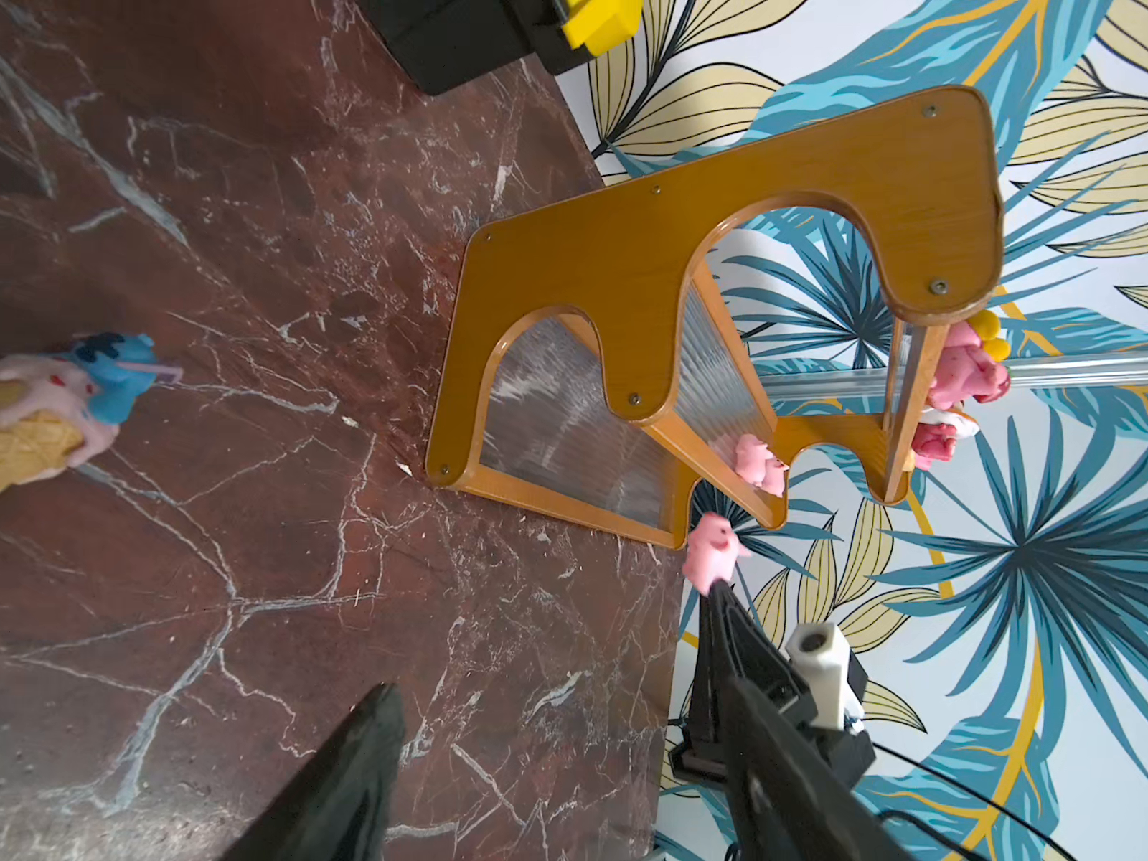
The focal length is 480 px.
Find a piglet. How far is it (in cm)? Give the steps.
Location: (712, 542)
Edge pixels: (691, 582), (732, 528)
Span in pixels = sqrt((732 - 691)^2 + (582 - 528)^2) = 68 px
True span ≈ 4.1 cm
Depth = focal length * true span / span in pixels = 480 * 4.1 / 68 = 28.9 cm
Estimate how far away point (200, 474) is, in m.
0.22
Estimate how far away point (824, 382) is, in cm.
87.7
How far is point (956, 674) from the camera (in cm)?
65.2
